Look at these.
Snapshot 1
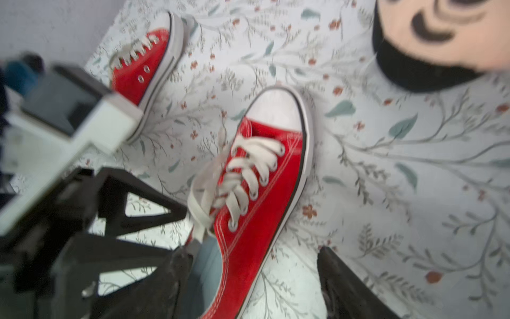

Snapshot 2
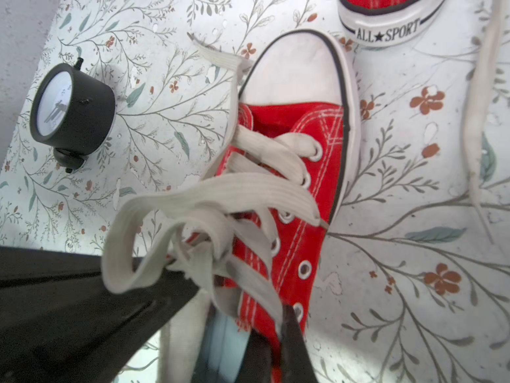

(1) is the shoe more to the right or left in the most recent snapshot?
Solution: right
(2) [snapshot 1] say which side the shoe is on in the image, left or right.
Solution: left
